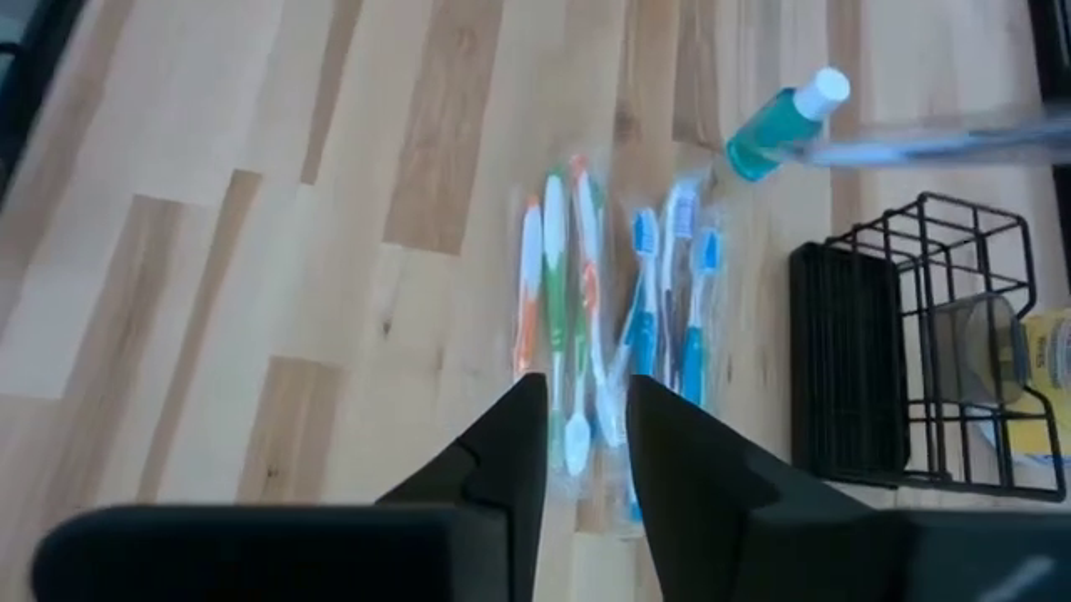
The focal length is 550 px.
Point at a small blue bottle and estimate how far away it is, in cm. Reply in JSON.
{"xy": [790, 117], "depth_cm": 33.4}
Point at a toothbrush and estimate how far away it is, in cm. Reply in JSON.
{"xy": [705, 249], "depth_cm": 33.5}
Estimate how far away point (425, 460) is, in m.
0.29
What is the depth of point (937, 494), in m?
0.37
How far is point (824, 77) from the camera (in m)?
0.31
